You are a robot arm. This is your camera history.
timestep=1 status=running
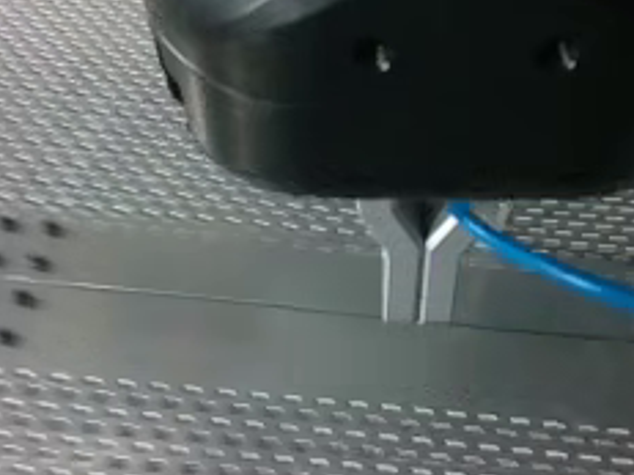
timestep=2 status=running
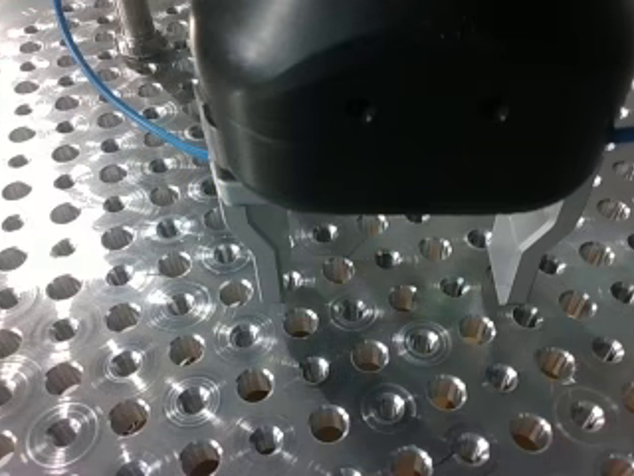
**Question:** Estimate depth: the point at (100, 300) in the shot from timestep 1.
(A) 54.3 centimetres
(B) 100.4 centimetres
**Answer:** A

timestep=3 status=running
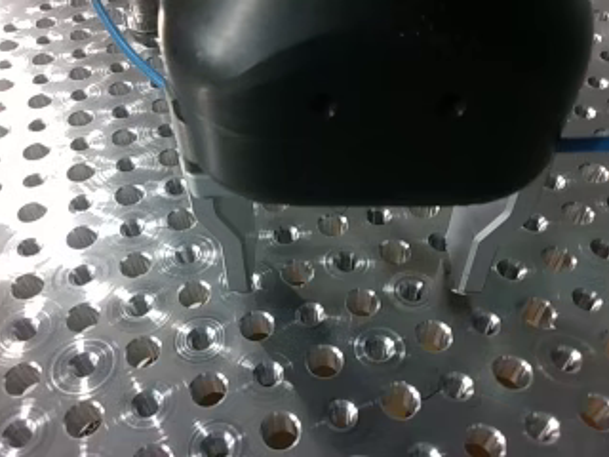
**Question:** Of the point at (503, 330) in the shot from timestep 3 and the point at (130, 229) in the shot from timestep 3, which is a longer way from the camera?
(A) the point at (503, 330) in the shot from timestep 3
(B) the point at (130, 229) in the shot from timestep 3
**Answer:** B

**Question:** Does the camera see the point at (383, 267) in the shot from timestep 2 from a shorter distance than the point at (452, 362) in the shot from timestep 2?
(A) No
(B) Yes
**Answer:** A

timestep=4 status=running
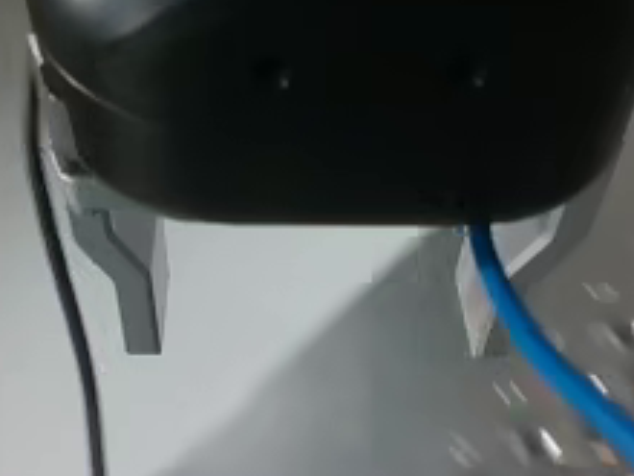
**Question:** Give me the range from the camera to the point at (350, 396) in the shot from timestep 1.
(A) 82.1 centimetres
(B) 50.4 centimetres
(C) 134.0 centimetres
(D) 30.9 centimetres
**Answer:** B

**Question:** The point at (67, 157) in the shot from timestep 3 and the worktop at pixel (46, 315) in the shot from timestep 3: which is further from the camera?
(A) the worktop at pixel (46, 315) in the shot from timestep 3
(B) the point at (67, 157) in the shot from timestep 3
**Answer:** B

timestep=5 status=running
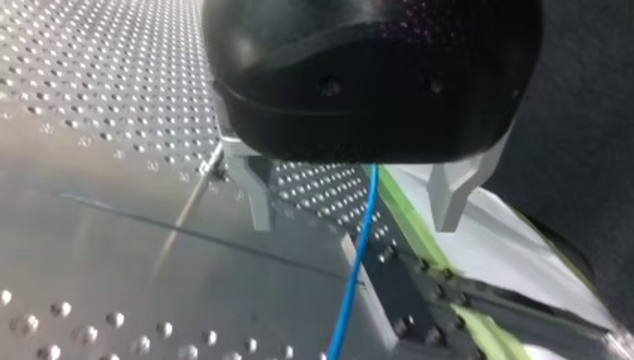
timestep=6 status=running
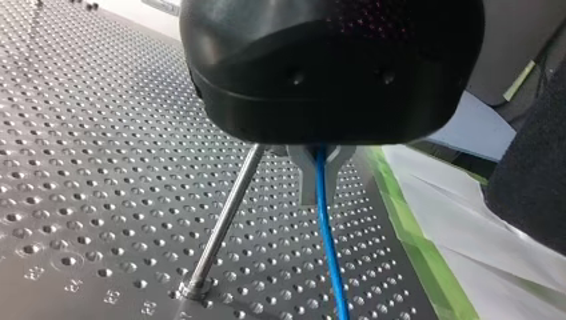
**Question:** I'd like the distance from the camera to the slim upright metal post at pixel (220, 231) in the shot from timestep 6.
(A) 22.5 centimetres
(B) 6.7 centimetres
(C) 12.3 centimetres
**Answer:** A

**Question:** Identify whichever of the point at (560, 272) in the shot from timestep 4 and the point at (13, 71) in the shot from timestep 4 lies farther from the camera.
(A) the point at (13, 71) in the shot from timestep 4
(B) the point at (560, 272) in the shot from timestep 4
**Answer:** A

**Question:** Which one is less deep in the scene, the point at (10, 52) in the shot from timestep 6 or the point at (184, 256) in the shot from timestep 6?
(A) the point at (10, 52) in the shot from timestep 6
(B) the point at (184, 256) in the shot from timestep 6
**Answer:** B

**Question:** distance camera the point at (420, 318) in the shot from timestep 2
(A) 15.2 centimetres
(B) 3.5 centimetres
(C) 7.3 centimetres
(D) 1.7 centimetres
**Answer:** A

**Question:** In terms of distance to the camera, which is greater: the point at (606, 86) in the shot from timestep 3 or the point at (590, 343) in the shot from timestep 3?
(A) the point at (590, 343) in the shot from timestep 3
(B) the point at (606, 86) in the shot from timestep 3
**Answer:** B

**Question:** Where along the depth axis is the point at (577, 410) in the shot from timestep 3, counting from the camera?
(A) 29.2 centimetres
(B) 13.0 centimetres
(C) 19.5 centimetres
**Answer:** B

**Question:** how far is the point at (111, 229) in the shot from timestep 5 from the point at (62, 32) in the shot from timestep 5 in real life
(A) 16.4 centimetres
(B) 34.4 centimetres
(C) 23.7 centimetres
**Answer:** C

